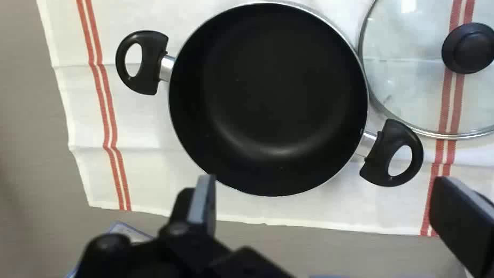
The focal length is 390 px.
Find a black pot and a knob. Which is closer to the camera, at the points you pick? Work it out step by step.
Black pot: at (274, 97), depth: about 57.9 cm
Knob: at (470, 47), depth: about 44.1 cm
Compare the depths: 44.1 < 57.9
Answer: knob
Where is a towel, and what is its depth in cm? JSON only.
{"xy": [153, 137], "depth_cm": 65.3}
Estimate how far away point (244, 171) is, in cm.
58.1
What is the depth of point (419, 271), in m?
0.66
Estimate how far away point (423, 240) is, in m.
0.63
